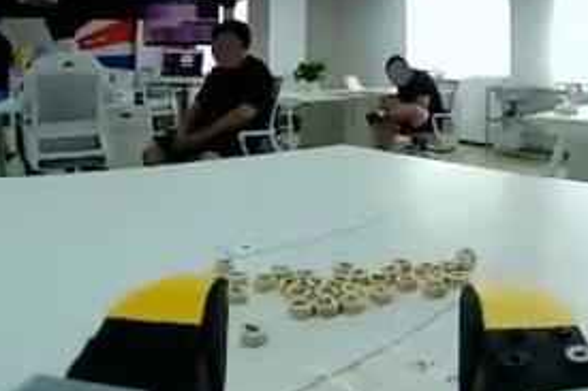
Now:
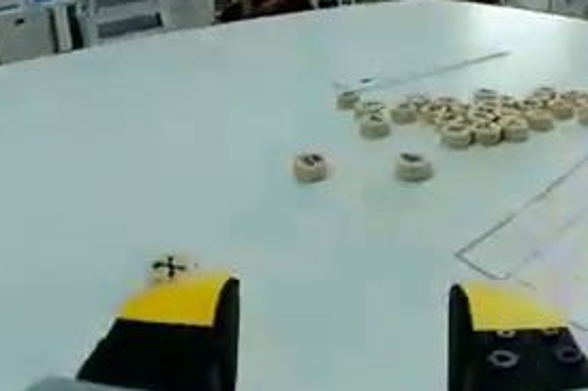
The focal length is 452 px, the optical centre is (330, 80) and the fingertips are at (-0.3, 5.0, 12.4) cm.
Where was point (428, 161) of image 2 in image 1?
[264, 331]
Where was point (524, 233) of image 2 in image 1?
out of view
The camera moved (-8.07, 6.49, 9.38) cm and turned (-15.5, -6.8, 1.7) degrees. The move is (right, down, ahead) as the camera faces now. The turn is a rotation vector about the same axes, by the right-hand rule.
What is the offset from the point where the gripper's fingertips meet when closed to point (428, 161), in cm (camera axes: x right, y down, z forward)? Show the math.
In image 1: (264, 331)
Lens distortion: too large to triangulate
Depth by eye ≈ 32.4 cm
Right of the camera ≈ 7.3 cm
Down from the camera ≈ 6.0 cm
From the fingertips = (right, down, depth) − fingertips = (7.3, 6.0, 32.4) − (-0.3, 5.0, 12.4) = (7.6, 1.0, 20.0) cm
Between the fingers? no
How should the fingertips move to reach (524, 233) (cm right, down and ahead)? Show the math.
In image 1: out of view, so can't triangulate
Depth by eye ≈ 24.5 cm
Right of the camera ≈ 11.8 cm
Down from the camera ≈ 9.3 cm
From the fingertips = (right, down, depth) − fingertips = (11.8, 9.3, 24.5) − (-0.3, 5.0, 12.4) = (12.1, 4.3, 12.1) cm
Between the fingers? no
